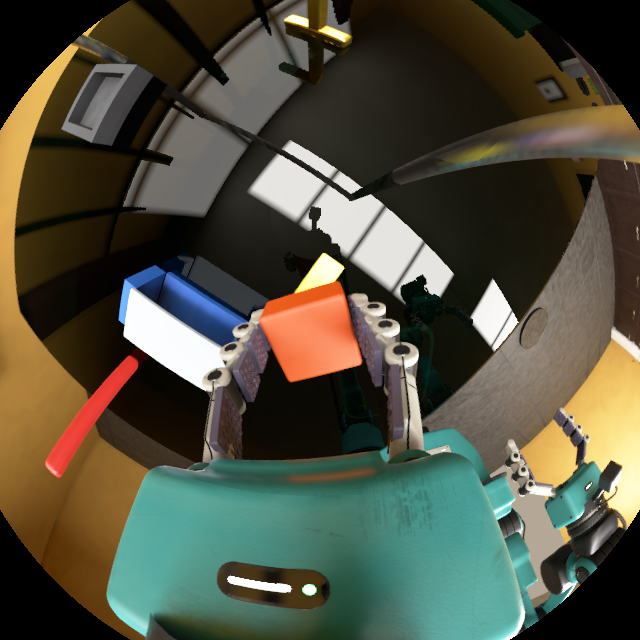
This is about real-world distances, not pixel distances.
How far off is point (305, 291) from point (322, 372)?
2.24 inches

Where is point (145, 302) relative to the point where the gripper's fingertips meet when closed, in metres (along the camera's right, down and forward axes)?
(-0.167, -0.022, 0.027)

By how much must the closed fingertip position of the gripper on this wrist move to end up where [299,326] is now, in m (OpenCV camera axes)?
(-0.006, -0.001, -0.014)

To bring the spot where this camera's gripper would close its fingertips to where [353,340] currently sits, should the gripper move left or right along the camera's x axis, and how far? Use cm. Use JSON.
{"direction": "right", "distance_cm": 2.8}

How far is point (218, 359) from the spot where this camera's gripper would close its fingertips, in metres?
0.116

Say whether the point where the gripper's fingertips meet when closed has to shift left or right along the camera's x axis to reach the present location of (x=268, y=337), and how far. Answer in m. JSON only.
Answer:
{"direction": "left", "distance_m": 0.026}

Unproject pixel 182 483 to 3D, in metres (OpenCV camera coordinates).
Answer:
(-0.031, 0.037, 0.035)

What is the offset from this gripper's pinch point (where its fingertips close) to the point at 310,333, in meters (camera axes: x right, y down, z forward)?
(0.001, 0.004, -0.011)

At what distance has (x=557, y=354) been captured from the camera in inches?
54.47

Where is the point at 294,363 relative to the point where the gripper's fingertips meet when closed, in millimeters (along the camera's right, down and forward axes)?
(-11, 25, -1)

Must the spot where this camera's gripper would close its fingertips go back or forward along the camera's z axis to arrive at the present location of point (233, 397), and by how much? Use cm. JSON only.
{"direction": "back", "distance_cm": 5.3}

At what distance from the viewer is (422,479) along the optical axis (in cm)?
3.1

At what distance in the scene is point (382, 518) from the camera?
0.026 m

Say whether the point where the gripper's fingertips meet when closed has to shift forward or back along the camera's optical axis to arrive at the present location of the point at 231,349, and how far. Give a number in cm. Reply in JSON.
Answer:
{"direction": "back", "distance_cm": 3.6}

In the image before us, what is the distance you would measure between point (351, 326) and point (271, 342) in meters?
0.052

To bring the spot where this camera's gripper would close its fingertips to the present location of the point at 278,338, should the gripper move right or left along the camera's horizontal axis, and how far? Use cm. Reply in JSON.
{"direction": "left", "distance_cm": 2.0}

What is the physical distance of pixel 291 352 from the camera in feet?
0.474

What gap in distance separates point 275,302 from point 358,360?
0.069 m

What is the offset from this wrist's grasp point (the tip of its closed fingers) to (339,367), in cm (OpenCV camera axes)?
(2.0, 2.8, 0.2)

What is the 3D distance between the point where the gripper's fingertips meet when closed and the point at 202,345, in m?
0.121
